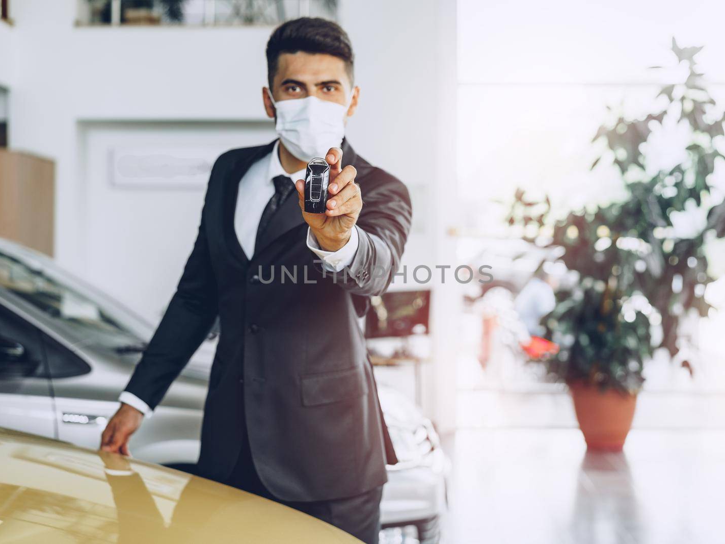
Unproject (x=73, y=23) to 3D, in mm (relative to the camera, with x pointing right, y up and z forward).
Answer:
(-2019, 1734, 5320)

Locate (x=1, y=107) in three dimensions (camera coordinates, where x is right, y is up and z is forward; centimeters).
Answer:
(-256, 116, 540)

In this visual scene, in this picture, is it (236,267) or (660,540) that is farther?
(660,540)

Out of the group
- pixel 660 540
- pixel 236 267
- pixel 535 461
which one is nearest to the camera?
pixel 236 267

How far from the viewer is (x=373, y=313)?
13.7 feet

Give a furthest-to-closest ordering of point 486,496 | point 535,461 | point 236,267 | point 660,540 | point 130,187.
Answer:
point 130,187 > point 535,461 > point 486,496 > point 660,540 > point 236,267

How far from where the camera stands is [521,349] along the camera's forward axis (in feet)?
16.7

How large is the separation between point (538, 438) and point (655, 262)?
4.84ft

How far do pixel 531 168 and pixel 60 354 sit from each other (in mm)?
3954

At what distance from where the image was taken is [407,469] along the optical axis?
2.27 m

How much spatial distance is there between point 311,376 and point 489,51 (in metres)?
4.26

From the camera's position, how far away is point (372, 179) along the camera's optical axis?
4.72ft

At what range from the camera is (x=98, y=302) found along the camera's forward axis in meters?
2.65

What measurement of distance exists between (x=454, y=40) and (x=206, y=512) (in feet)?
14.8

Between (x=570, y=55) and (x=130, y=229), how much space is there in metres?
3.33

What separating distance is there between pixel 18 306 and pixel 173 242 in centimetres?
336

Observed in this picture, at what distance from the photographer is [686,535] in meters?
3.22

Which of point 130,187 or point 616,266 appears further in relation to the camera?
point 130,187

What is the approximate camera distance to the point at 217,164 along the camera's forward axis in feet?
5.10

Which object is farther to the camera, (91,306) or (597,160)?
(597,160)

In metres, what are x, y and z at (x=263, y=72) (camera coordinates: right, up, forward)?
(-0.69, 1.39, 5.29)

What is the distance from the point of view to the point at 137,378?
1588 mm

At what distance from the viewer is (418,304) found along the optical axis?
4.25 m
